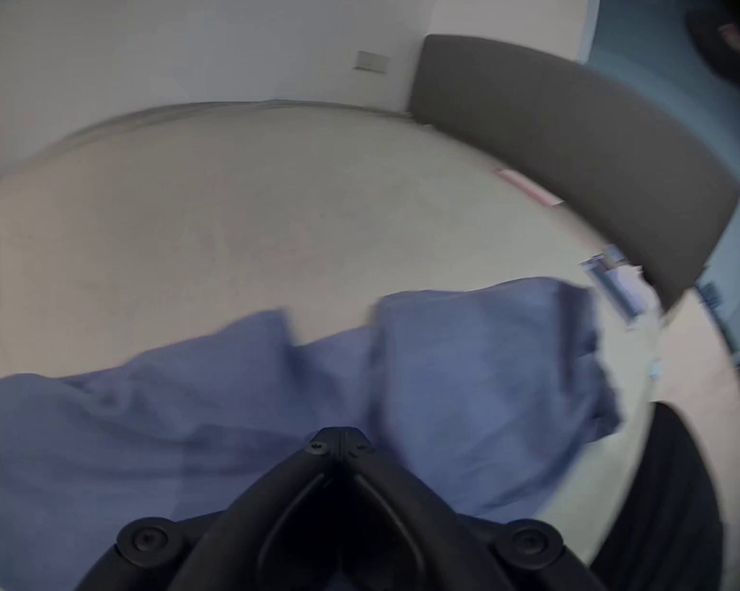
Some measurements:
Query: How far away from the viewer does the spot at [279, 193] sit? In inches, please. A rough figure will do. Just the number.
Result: 12
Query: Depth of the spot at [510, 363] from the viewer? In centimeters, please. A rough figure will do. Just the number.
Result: 18
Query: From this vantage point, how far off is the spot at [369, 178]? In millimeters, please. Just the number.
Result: 401
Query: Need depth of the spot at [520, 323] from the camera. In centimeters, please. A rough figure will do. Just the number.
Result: 21
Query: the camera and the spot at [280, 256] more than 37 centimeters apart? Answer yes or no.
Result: no
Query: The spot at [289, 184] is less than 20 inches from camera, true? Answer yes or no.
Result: yes
